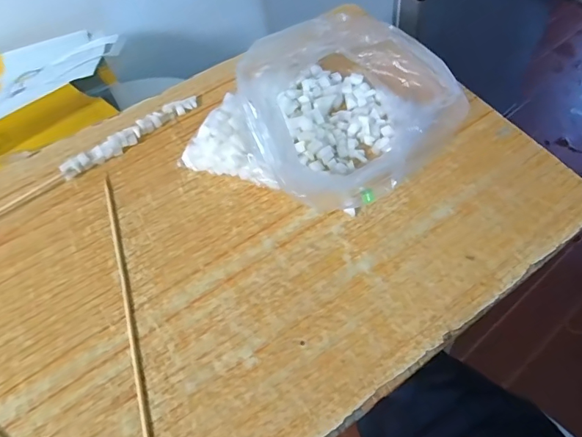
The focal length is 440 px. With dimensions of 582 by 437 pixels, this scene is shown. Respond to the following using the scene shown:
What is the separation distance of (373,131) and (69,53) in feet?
2.309

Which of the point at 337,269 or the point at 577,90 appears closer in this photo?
the point at 337,269

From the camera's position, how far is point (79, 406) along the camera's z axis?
370 mm

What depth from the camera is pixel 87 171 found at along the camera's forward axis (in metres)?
0.480

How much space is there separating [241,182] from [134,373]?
0.187 meters

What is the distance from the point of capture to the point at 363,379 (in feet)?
1.138

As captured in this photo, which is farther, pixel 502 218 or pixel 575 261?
pixel 575 261

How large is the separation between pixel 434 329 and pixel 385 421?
0.230 meters

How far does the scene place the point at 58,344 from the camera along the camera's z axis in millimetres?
399

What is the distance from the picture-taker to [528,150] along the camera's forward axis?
0.427m

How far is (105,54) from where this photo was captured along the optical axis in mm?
801

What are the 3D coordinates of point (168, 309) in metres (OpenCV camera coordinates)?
(-0.101, 0.074, 0.398)

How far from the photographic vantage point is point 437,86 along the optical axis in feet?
1.407

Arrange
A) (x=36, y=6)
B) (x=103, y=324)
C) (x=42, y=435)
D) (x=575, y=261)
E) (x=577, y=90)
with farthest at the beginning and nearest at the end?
(x=577, y=90) → (x=575, y=261) → (x=36, y=6) → (x=103, y=324) → (x=42, y=435)

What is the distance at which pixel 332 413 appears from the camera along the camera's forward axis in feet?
1.113

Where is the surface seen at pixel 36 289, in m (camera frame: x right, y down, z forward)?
(-0.222, 0.058, 0.426)

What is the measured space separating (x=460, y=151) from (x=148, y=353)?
340mm

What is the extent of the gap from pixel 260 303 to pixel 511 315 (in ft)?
3.690

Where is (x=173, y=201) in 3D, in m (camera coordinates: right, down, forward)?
(-0.113, -0.020, 0.450)

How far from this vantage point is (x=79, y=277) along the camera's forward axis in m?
0.425

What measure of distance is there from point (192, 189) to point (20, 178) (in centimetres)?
19.1

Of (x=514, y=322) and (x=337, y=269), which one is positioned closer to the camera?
(x=337, y=269)

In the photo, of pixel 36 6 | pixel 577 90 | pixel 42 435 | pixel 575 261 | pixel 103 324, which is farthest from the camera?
pixel 577 90
